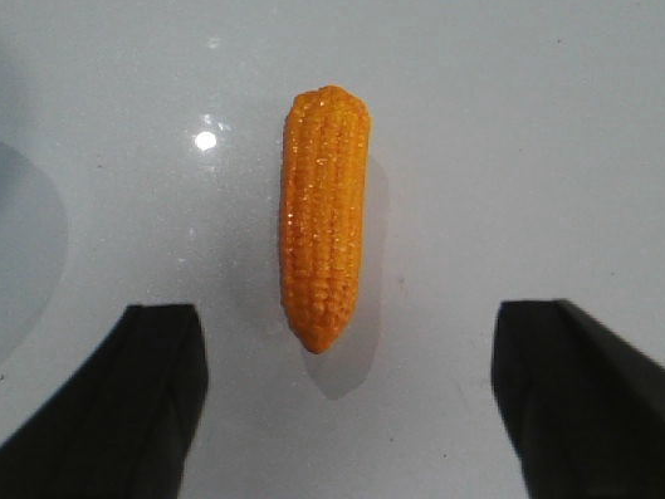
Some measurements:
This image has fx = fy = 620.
What's the actual width across the corn at pixel [328, 122], in centimetres? -> 3.9 centimetres
Can you tell how far the corn at pixel [328, 122] is from the camera, in centimetres? -> 31.3 centimetres
I'd like the real length of the corn at pixel [328, 122], please. In centimetres, please. -> 13.4 centimetres
